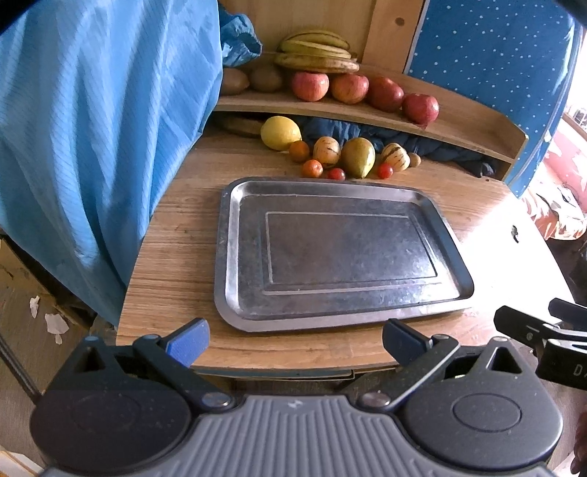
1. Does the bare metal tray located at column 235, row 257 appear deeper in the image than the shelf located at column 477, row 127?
No.
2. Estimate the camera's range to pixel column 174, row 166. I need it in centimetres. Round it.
31 cm.
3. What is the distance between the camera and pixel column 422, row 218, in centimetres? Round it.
36 cm.
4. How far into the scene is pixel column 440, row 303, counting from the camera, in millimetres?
262 mm.
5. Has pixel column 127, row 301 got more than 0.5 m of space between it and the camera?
No.
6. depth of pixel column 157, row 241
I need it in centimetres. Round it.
28 cm.
